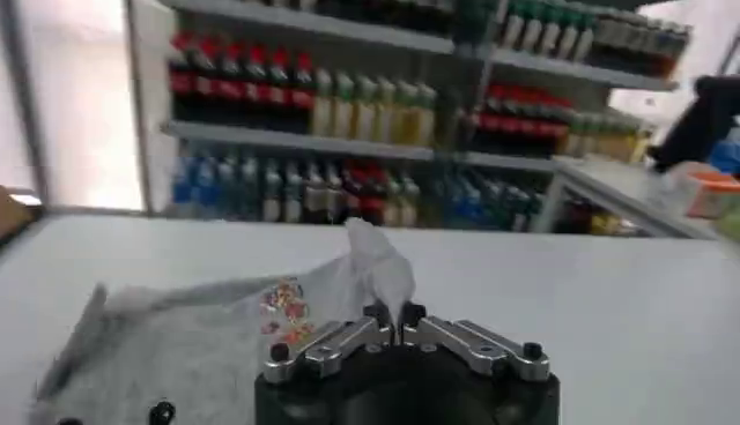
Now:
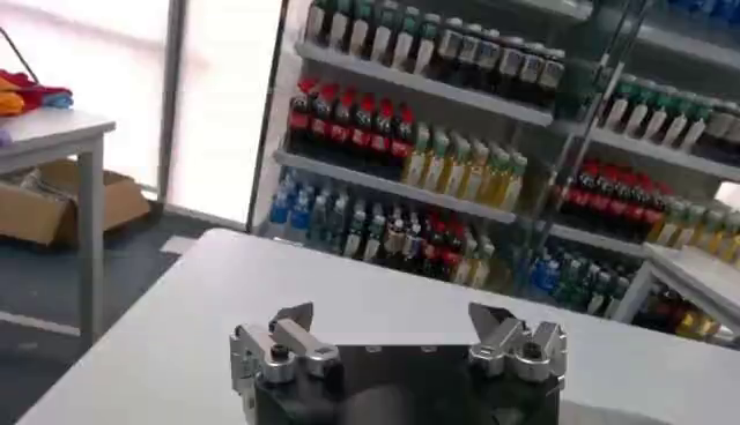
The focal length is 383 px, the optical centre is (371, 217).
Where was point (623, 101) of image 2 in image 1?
[516, 17]
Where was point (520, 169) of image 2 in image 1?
[430, 102]
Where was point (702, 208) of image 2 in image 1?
[598, 116]
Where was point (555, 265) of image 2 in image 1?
[476, 192]
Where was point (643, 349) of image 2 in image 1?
[560, 256]
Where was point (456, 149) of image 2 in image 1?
[362, 91]
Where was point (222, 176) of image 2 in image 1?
[113, 162]
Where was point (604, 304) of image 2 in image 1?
[526, 221]
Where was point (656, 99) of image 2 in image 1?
[546, 13]
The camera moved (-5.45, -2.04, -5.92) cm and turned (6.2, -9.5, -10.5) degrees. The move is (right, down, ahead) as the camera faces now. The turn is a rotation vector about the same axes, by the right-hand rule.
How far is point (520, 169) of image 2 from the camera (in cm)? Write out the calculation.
In image 1: (430, 102)
Lens distortion: small
With the camera's turn undone = (430, 102) rotated by (-6.2, 9.5, 10.5) degrees = (512, 160)
Disparity in y = 160 - 169 = -9 px, too small to triangulate
Estimated depth: about 133.6 cm
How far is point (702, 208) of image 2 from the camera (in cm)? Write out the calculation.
In image 1: (598, 116)
Lens distortion: small
With the camera's turn undone = (598, 116) rotated by (-6.2, 9.5, 10.5) degrees = (702, 203)
Disparity in y = 203 - 208 = -5 px, too small to triangulate
Estimated depth: about 140.4 cm
